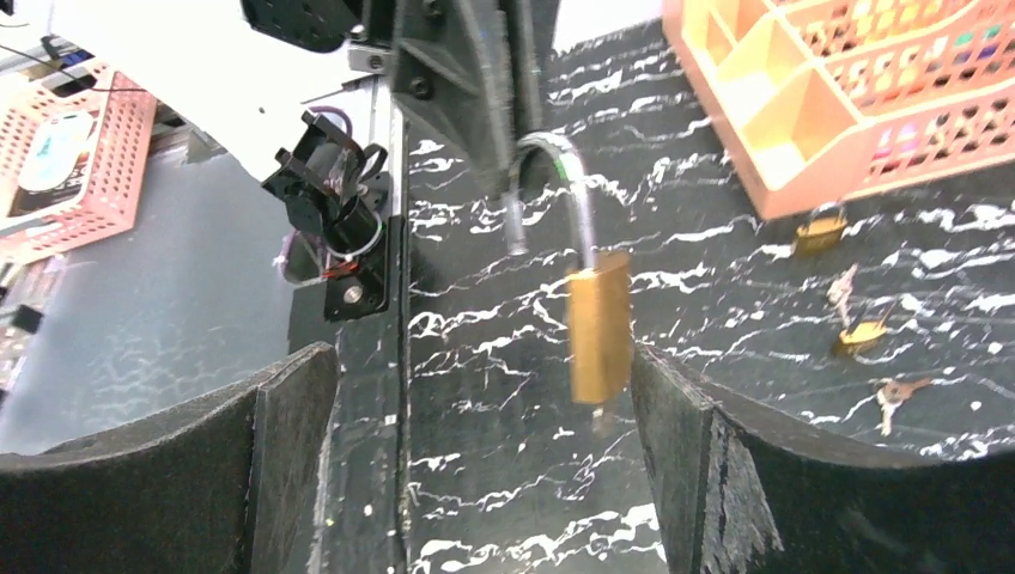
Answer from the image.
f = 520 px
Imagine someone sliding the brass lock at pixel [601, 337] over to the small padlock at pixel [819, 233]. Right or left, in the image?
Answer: right
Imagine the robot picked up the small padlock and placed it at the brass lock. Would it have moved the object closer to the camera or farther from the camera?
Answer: closer
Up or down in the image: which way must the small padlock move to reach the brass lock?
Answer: down
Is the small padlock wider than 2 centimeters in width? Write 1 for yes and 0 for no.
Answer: 1
